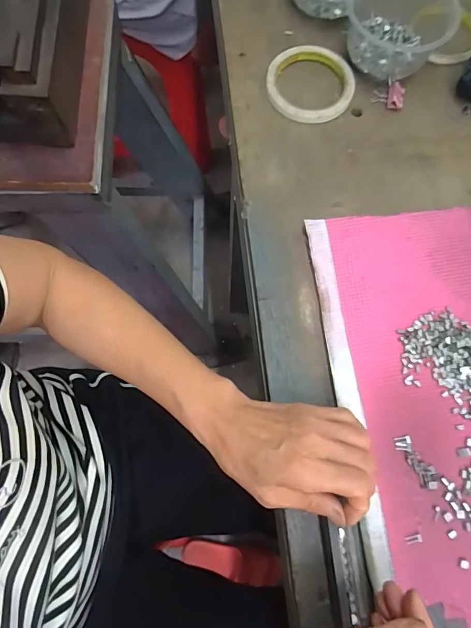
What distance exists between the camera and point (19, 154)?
46.7cm

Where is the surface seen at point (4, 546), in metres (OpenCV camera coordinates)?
(-0.145, 0.146, 0.253)

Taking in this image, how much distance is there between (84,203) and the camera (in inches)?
19.40

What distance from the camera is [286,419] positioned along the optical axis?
0.310m

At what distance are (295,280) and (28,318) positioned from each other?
24.0 cm

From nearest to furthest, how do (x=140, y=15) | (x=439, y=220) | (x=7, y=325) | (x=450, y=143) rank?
(x=7, y=325), (x=439, y=220), (x=450, y=143), (x=140, y=15)

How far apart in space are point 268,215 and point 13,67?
27.9cm

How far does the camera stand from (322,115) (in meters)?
0.439

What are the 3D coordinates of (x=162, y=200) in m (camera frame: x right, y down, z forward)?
(-0.205, -0.320, 1.139)

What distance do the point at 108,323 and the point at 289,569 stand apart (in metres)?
0.251

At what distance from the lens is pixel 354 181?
0.427m

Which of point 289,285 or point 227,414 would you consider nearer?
point 227,414

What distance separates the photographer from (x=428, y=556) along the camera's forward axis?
32.2 cm

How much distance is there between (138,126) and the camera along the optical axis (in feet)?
2.371

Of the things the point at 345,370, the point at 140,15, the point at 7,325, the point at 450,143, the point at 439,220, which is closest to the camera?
the point at 7,325

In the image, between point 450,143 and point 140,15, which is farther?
point 140,15

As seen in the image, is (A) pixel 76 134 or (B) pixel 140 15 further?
(B) pixel 140 15

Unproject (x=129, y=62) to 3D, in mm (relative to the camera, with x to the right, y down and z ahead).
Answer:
(-163, -388, 622)

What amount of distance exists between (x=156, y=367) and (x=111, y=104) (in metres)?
0.537

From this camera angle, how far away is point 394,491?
0.335 meters

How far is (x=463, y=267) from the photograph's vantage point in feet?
1.292

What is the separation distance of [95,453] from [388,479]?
285 mm

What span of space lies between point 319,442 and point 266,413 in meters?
0.047
